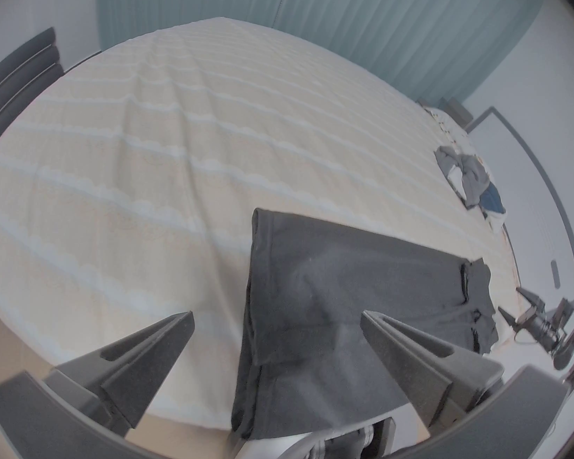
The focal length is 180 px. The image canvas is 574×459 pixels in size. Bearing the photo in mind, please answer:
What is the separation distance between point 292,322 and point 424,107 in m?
1.743

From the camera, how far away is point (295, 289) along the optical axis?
150 mm

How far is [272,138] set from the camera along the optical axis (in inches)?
9.17

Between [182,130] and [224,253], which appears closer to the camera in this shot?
[224,253]

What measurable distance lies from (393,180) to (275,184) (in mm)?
240

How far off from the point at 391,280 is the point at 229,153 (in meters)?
0.246

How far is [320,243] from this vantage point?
0.589 feet

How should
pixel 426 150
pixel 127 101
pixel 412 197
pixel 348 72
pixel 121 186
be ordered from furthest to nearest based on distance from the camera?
pixel 348 72
pixel 426 150
pixel 412 197
pixel 127 101
pixel 121 186

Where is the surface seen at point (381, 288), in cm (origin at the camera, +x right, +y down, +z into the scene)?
(10.9, 6.8, 19.2)

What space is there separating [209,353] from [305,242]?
126 mm

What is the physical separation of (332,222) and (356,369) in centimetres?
15.6

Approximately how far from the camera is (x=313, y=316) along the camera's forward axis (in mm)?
148

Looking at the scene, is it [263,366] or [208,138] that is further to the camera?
[208,138]

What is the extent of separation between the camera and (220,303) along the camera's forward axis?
0.132m

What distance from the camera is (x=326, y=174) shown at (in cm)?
24.1

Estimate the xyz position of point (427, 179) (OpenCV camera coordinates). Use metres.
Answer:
(0.360, -0.125, 0.387)

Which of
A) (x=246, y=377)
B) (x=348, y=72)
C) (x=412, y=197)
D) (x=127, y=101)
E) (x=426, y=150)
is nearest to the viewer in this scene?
(x=246, y=377)

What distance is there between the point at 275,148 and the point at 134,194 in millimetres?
176

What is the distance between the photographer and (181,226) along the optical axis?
0.144 metres

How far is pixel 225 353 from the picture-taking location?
0.118 meters

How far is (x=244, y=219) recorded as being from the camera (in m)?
0.169

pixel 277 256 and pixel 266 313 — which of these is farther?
pixel 277 256

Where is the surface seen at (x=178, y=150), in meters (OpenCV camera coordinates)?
(-0.119, -0.088, 0.171)
